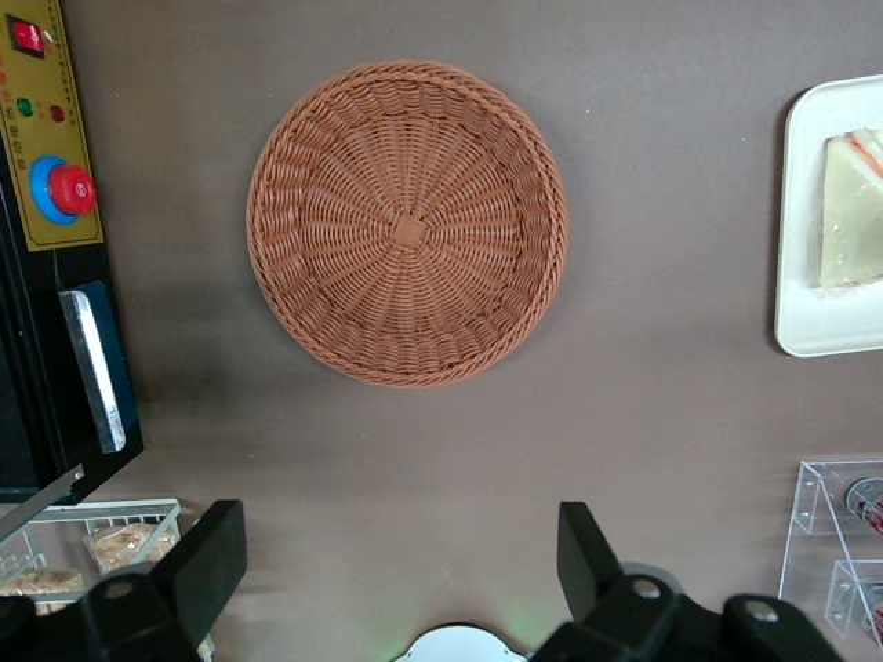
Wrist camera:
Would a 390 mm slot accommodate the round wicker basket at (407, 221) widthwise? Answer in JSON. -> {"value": true}
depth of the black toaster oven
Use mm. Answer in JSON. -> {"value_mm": 466}
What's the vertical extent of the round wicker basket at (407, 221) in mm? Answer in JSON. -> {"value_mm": 59}
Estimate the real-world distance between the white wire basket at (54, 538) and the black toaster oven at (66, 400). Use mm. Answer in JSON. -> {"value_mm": 310}
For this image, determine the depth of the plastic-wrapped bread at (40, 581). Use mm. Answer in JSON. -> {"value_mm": 563}
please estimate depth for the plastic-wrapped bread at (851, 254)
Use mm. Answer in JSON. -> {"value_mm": 531}
